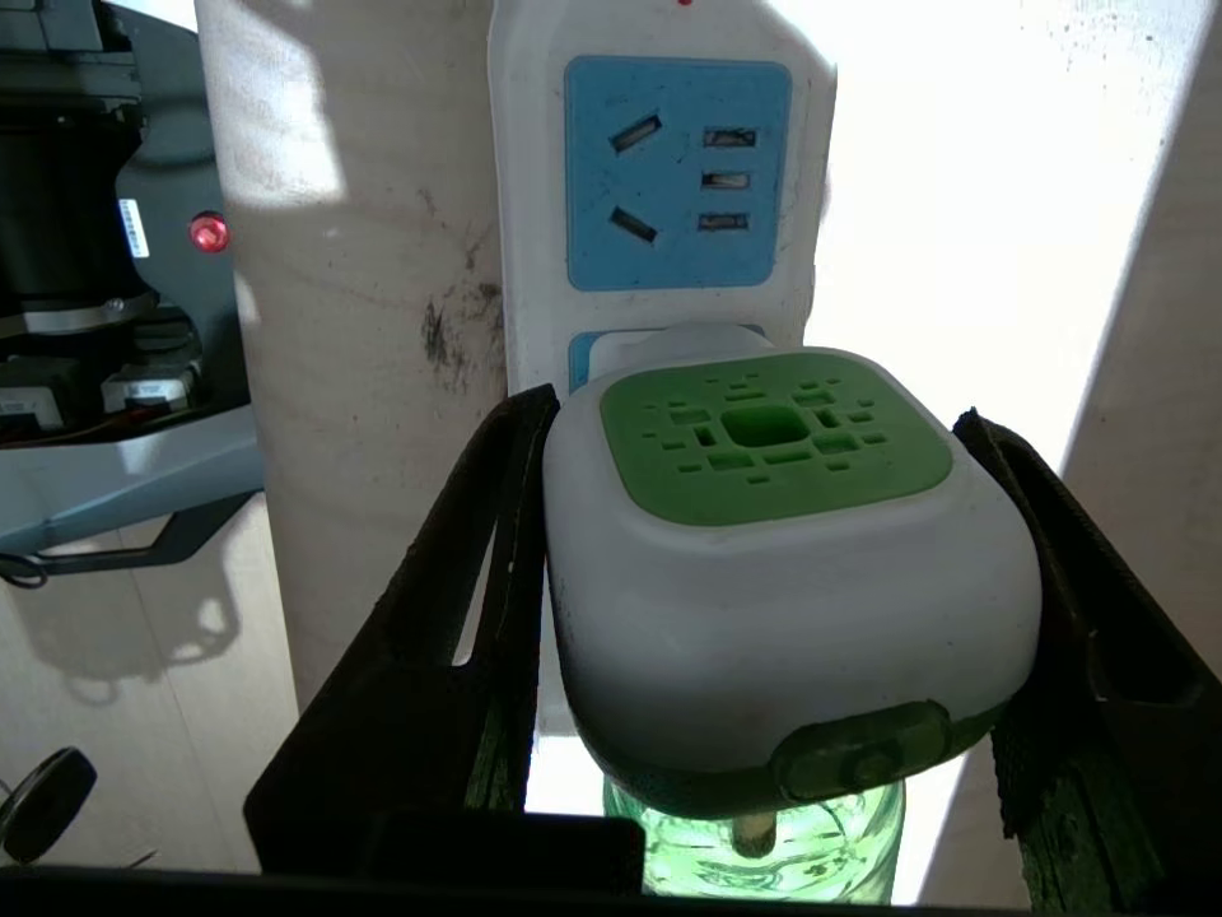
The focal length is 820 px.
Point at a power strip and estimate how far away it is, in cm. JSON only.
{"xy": [660, 93], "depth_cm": 11.6}
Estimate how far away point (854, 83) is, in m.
0.167
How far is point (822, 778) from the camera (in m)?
0.080
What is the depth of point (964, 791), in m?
0.285
